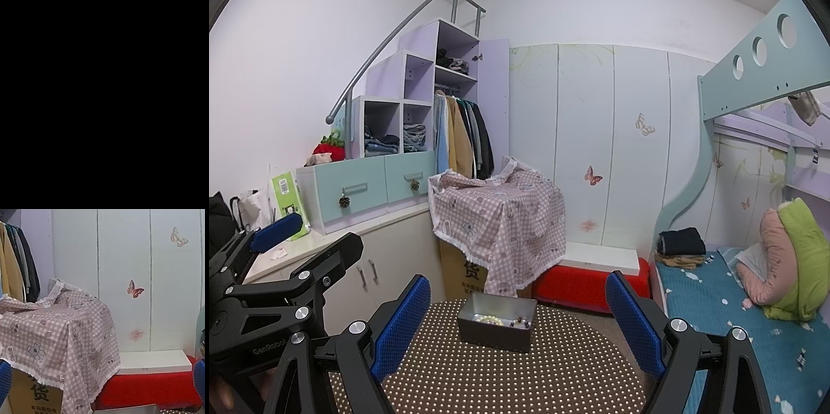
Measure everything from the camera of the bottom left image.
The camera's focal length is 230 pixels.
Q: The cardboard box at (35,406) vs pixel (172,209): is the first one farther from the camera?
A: nope
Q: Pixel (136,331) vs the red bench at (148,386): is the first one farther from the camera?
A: yep
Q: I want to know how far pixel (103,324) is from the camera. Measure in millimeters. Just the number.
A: 1512
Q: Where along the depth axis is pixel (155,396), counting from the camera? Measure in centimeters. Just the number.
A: 148.4
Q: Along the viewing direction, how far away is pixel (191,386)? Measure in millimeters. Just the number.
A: 1440
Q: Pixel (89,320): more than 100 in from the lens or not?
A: nope
